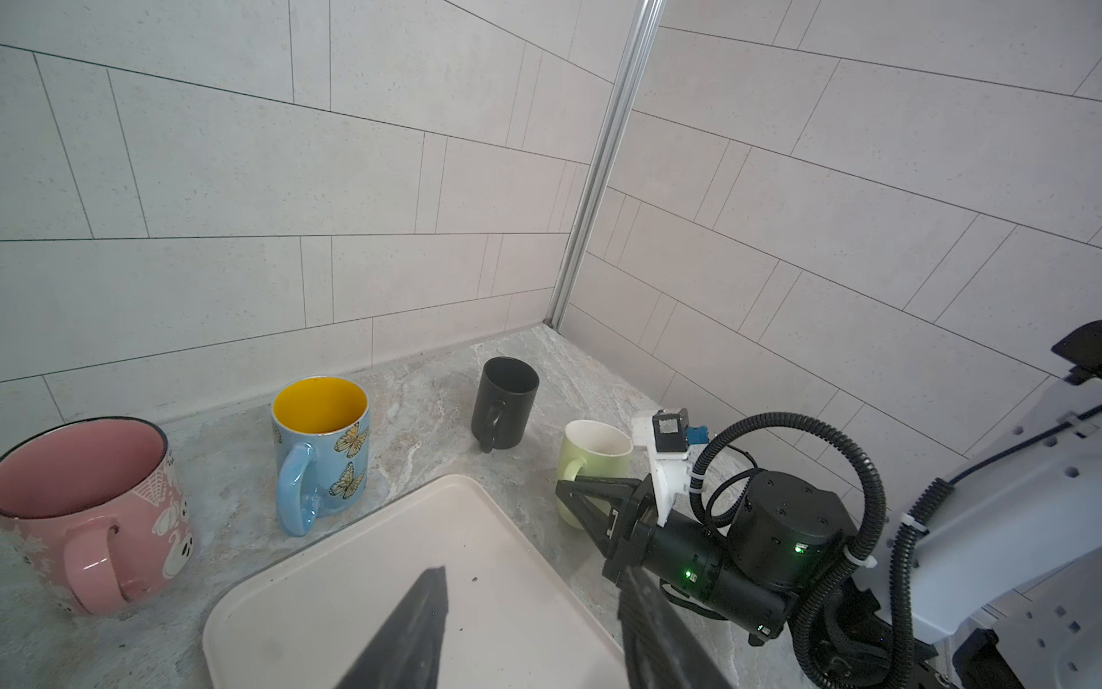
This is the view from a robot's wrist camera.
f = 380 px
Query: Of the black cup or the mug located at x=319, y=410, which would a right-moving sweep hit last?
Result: The black cup.
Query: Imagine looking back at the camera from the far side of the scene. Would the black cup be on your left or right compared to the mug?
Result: Left.
